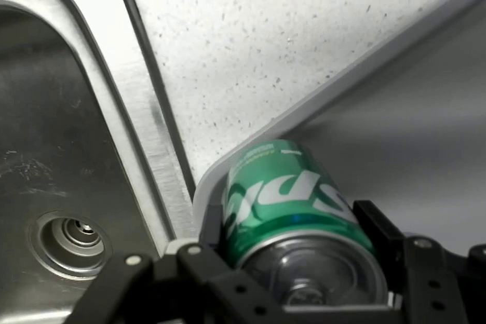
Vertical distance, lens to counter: 246 mm
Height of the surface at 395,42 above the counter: 17 mm
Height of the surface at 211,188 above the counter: 18 mm
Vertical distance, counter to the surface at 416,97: 0 mm
